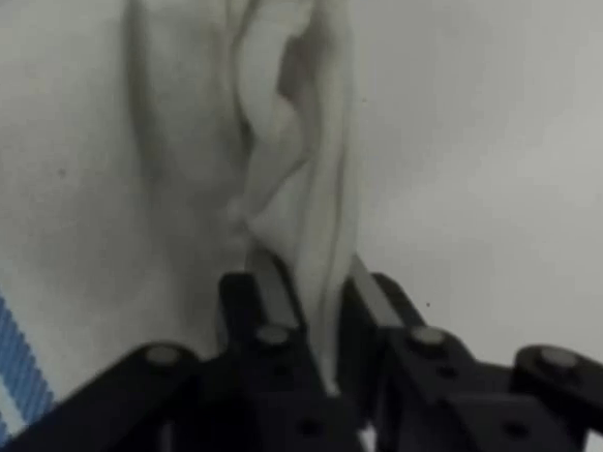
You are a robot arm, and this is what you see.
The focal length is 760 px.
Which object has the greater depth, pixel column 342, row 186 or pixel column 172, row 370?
pixel column 342, row 186
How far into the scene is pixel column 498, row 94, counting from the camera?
roughly 10 inches
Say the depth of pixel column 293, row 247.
roughly 6 inches
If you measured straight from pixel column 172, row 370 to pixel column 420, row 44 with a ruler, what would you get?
roughly 6 inches
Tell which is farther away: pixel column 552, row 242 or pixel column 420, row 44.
pixel column 552, row 242
